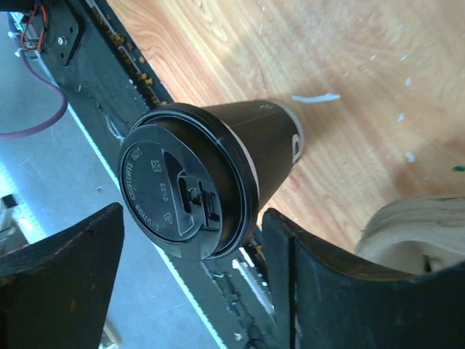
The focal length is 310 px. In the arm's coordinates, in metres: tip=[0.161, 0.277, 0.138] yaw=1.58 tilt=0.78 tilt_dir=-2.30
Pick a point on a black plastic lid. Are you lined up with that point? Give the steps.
Black plastic lid: at (189, 195)
Where the gripper would land if it went straight down: (198, 206)
Offset right in the image ≈ -0.007 m
Offset up in the image ≈ 0.003 m
Image right, in the arm's axes = (cos(yaw), sin(yaw)) = (cos(1.58), sin(1.58)) = (-0.009, 1.000)
Image up, in the arm's axes = (-sin(yaw), cos(yaw)) = (-1.000, -0.009)
Move = offset right × image right + offset up × image up = -0.007 × (-0.009, 1.000) + 0.003 × (-1.000, -0.009) = (-0.003, -0.007) m
Goal = tip + move = (0.161, 0.277) + (-0.003, -0.007) = (0.158, 0.270) m
Distance to move = √((-0.003)² + (-0.007)²) = 0.008 m
Lined up (within 0.02 m)? 0.008 < 0.02, so yes
